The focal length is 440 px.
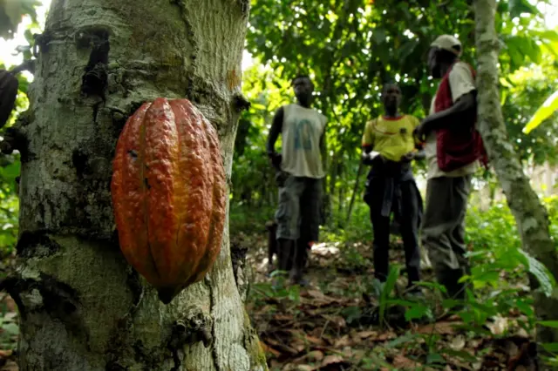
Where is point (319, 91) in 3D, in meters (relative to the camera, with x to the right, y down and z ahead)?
(0.50, -1.16, 5.38)

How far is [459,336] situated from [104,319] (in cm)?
197

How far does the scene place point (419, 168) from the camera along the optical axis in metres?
7.45

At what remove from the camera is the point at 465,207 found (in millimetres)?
2691

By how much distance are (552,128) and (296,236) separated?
6.39 meters

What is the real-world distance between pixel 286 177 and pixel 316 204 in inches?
14.1

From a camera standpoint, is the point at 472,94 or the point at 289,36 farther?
the point at 289,36

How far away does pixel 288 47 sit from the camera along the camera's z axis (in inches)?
175

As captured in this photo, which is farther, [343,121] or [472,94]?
[343,121]

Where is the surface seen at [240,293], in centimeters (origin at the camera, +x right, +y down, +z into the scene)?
(-7, 21, 83)

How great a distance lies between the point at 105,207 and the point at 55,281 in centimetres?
13

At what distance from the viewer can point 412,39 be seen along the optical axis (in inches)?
134

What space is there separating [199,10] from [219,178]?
32cm

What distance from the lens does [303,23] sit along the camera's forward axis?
4.50 m

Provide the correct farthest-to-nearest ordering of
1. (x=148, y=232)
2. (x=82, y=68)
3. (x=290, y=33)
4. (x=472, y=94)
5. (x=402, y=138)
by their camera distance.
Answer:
(x=290, y=33), (x=402, y=138), (x=472, y=94), (x=82, y=68), (x=148, y=232)

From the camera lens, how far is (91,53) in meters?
0.70

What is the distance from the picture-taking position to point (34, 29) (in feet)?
7.68

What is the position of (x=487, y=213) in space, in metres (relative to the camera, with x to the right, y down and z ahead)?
(3.47, 0.47, 7.32)

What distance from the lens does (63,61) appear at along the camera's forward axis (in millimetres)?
700

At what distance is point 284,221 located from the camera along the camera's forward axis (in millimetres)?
3576

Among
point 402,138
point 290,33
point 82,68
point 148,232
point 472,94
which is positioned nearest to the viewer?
point 148,232

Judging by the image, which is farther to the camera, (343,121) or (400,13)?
(343,121)

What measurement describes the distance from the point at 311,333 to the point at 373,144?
1599mm
